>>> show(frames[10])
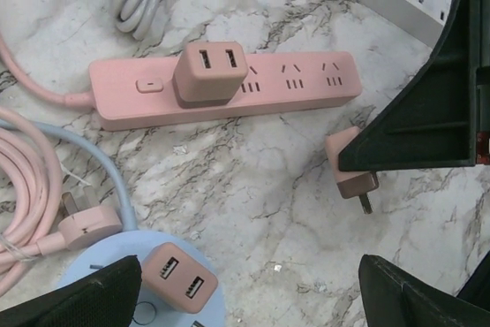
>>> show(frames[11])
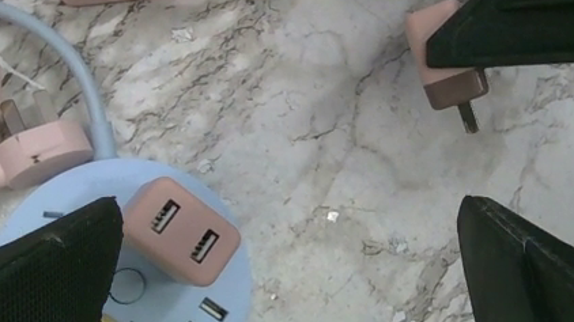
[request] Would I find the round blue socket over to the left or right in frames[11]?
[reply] left
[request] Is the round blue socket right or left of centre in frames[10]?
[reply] left
